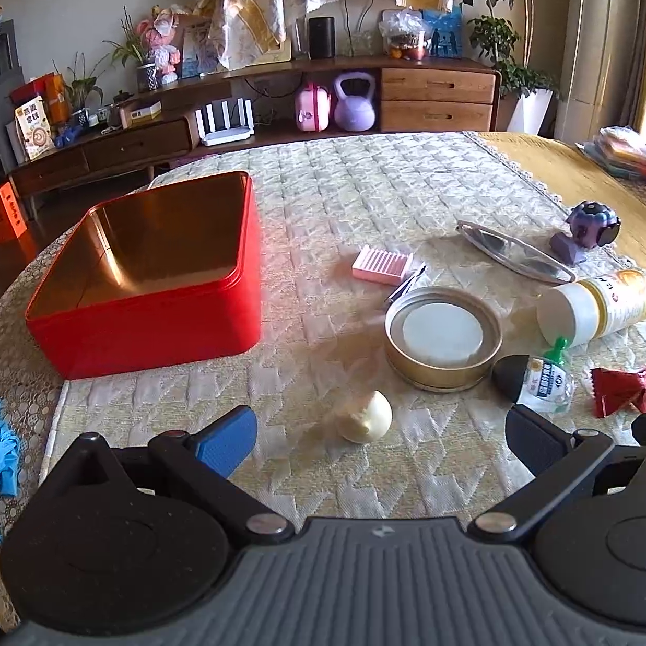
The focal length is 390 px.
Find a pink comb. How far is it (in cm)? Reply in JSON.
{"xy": [384, 269], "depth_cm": 31.2}
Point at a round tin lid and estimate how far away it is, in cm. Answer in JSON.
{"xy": [444, 338], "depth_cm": 24.4}
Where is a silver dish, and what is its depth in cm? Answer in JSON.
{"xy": [512, 252], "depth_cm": 34.5}
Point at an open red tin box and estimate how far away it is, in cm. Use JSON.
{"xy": [146, 302], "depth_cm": 20.7}
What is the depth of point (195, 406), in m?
0.224
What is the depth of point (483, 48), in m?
1.473
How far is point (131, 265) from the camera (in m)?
0.342
